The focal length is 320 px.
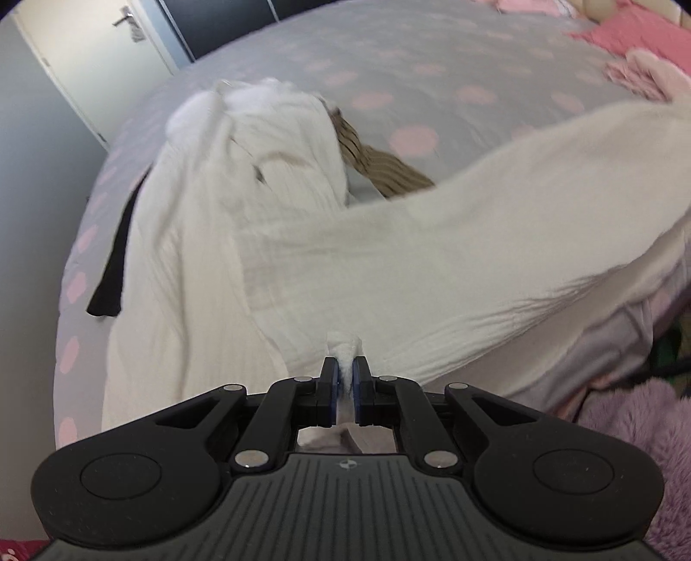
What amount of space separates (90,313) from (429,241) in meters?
0.528

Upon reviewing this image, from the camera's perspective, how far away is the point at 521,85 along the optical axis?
0.459m

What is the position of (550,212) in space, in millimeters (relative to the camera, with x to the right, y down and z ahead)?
(222, -84, 301)

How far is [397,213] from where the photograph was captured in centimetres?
30.4

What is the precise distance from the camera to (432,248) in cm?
28.7

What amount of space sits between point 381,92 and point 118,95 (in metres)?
2.386

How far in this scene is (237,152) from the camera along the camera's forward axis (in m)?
0.314

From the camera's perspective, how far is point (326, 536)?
0.136 feet

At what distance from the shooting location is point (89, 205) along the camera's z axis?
26.04 inches

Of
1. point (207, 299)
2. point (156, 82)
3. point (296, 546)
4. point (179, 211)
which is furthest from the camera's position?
point (156, 82)

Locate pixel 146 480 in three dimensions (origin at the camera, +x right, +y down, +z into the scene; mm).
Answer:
(-40, 38, 47)

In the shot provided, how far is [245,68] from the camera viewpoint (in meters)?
0.809

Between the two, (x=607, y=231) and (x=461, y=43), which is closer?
(x=607, y=231)

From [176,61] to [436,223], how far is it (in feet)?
8.168

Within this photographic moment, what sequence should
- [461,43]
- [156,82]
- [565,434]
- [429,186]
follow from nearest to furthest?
[565,434], [429,186], [461,43], [156,82]

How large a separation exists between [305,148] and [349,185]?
64 mm

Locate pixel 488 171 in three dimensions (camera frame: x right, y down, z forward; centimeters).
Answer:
(15.8, -13.3, 32.7)

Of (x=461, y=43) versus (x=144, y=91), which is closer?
(x=461, y=43)

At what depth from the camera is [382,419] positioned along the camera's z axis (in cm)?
10.0

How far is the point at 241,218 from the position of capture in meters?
0.273

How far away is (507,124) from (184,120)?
46.0 centimetres

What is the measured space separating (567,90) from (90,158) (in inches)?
106.27

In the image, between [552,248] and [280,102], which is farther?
[280,102]
